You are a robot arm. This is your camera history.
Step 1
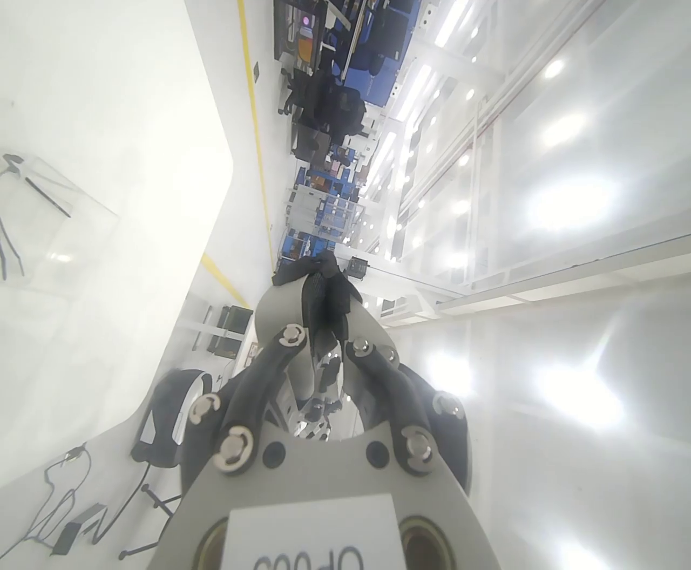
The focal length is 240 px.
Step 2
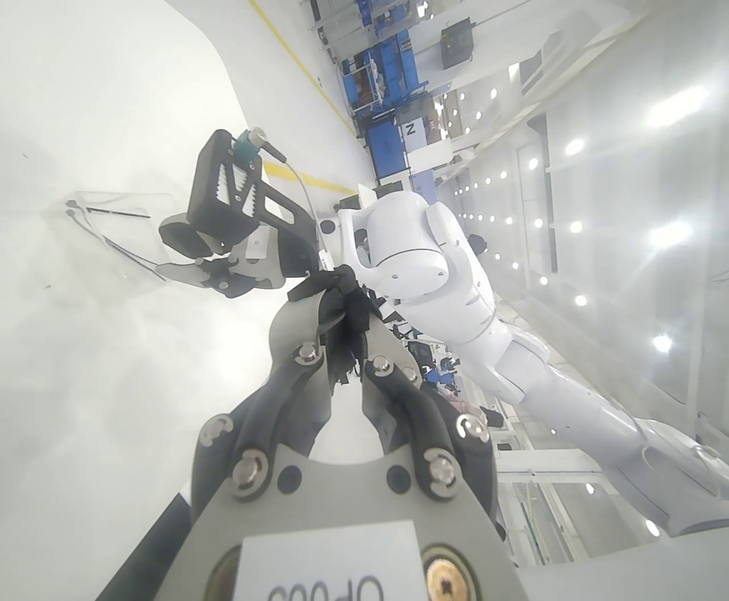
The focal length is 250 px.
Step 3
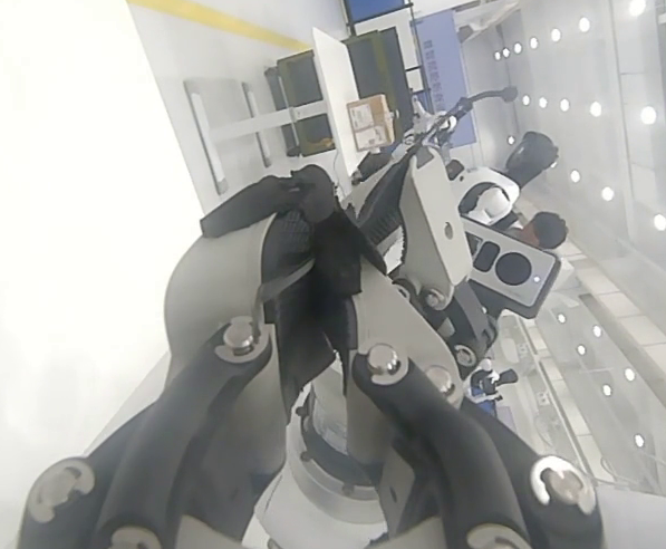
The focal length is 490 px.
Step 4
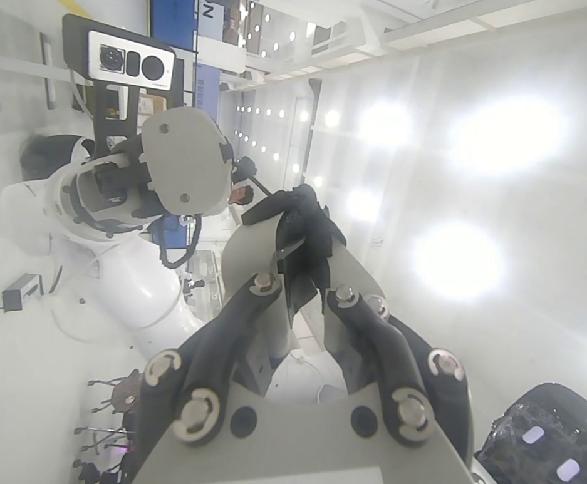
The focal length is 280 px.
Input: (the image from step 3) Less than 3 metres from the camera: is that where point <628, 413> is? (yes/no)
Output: no
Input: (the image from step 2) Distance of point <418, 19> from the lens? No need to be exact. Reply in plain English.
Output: The camera is 4.1 metres from point <418, 19>.
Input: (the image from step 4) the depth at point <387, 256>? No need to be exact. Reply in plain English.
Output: The depth is 4.9 metres.
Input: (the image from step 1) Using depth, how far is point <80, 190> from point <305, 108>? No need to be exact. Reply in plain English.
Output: Somewhere around 3.6 metres.
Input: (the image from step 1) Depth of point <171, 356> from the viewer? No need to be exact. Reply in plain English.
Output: Estimated at 2.0 metres.
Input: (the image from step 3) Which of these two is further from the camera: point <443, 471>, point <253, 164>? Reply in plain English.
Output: That would be point <253, 164>.
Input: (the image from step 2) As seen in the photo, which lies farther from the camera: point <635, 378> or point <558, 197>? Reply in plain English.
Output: Farther: point <558, 197>
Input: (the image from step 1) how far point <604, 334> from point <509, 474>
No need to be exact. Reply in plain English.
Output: Straight line: 2.4 metres.
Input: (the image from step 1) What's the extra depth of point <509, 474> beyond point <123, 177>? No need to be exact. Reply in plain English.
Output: Just about 3.3 metres.
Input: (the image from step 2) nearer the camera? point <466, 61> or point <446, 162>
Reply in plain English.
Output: Point <466, 61> is closer.
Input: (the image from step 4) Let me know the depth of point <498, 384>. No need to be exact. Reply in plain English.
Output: The depth is 3.3 metres.
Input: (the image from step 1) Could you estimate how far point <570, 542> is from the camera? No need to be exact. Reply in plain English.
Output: It's 2.9 metres away.
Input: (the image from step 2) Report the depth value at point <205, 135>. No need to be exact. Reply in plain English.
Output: It's roughly 0.4 metres from the lens.
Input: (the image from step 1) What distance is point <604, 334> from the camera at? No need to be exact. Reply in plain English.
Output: About 3.3 metres from the camera.
